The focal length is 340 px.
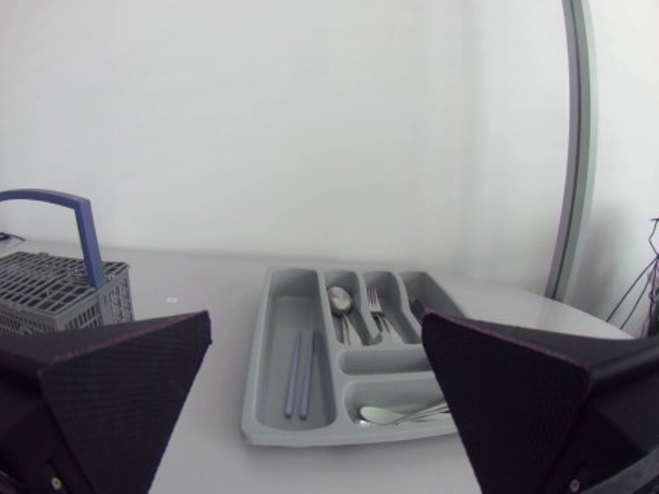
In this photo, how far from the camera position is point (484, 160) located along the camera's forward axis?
781mm

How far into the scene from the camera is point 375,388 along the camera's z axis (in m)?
0.32

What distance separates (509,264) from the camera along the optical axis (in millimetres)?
861

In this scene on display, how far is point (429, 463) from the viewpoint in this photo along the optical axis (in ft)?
0.83

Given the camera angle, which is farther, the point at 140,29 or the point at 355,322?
the point at 140,29

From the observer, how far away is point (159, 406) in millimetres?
68

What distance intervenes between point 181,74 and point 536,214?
3.292 feet

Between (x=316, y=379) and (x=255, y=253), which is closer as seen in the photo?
(x=316, y=379)

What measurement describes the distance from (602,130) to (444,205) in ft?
2.04

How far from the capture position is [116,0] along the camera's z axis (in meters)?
0.61

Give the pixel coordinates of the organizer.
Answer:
(349, 352)

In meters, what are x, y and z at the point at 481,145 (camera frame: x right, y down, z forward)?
(0.384, -0.251, 0.771)

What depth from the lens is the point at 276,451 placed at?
0.866 ft

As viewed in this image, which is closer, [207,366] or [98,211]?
[207,366]

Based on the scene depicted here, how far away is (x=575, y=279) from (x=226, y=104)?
88.2 centimetres

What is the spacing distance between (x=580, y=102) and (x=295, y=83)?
0.64 m

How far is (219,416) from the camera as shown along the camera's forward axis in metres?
0.30

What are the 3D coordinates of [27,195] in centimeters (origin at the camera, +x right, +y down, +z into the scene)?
(-32.4, -5.2, 25.6)
